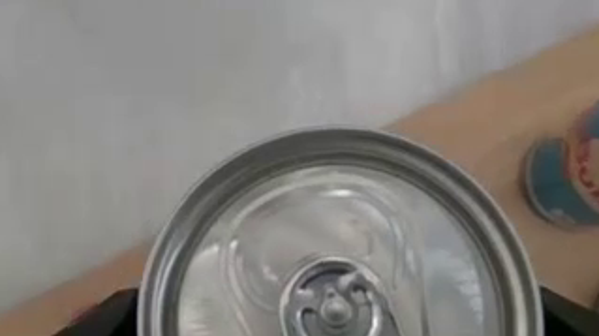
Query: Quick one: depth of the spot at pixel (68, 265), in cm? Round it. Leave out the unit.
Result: 36
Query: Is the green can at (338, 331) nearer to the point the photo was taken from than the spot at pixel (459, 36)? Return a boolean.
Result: true
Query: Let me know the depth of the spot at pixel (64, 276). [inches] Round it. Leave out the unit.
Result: 14
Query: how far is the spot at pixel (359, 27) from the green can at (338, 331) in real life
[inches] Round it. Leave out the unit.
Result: 12
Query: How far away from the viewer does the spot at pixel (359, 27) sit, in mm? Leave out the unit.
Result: 370
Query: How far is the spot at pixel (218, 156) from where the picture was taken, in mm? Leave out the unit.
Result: 363
